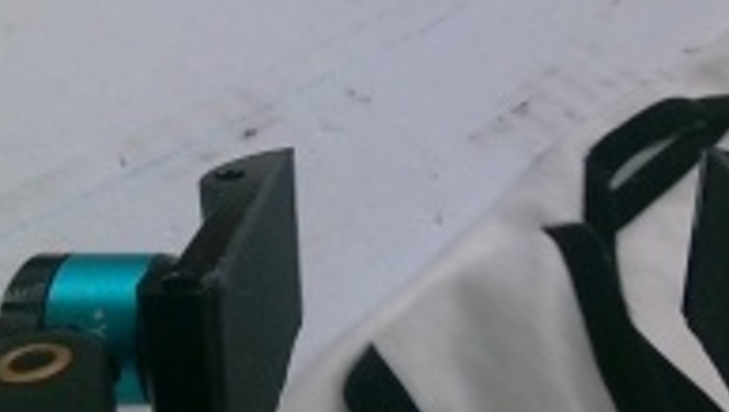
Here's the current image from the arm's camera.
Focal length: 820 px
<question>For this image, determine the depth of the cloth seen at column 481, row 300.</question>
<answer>Roughly 16.7 cm.</answer>
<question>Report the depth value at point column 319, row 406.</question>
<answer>About 14.4 cm from the camera.</answer>
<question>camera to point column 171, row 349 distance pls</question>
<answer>About 7.7 cm from the camera.</answer>
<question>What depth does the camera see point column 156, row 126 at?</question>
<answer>It's 19.2 cm away.</answer>
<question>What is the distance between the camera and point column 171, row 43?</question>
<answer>21.3 cm from the camera.</answer>
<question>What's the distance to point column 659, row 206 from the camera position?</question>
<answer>About 20.6 cm from the camera.</answer>
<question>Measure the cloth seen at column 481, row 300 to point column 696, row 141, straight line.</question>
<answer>It comes to 9.4 cm.</answer>
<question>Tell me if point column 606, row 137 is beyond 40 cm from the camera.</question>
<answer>No</answer>
